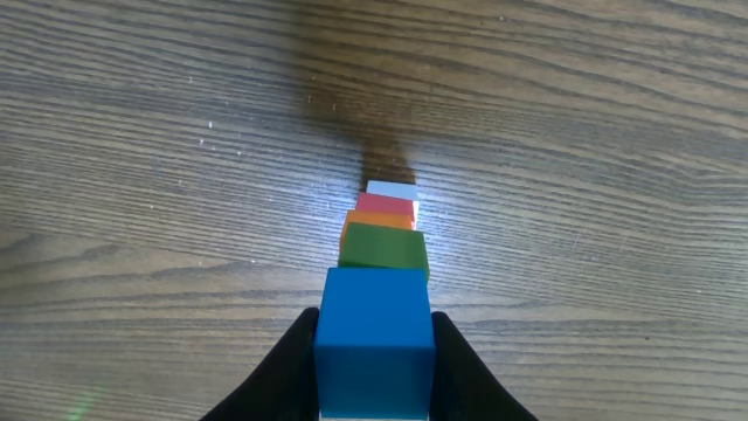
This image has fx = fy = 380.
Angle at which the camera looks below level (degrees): 69°
